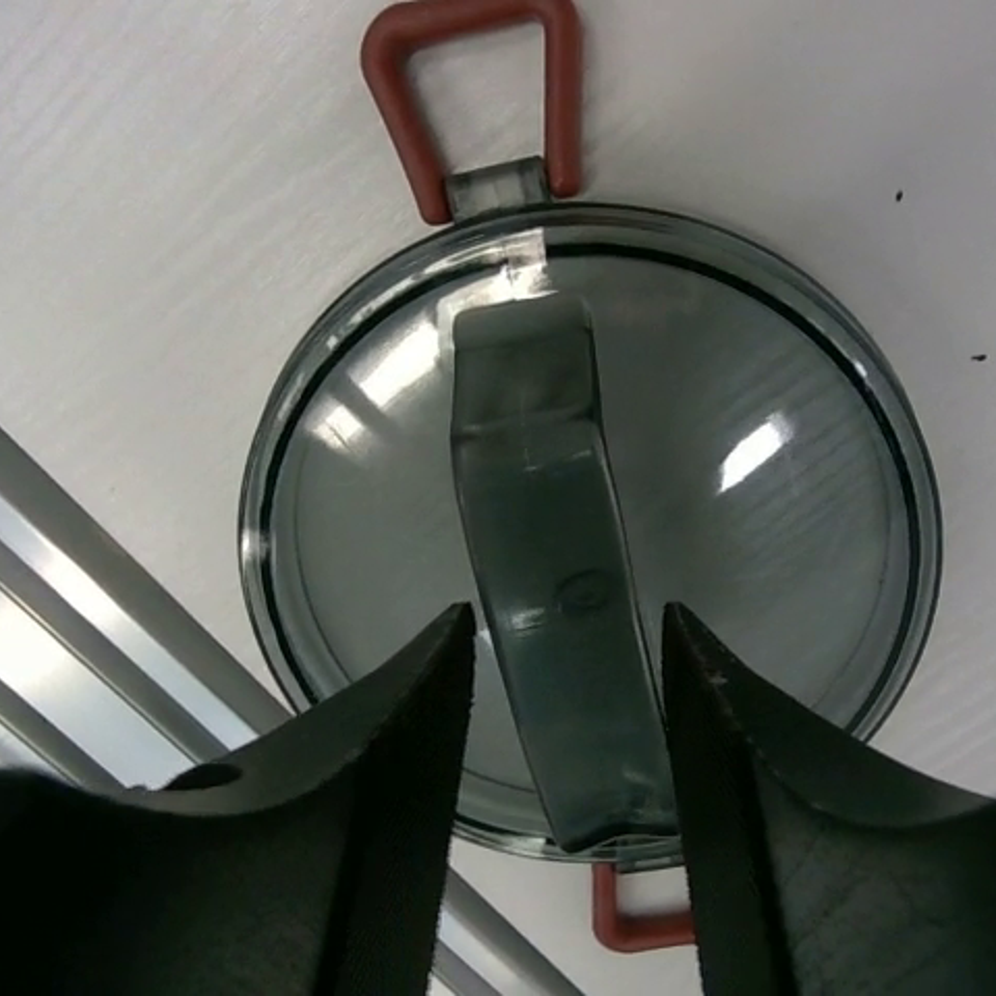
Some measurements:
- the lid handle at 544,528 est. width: 0.024 m
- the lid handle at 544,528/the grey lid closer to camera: the lid handle
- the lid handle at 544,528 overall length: 0.099 m
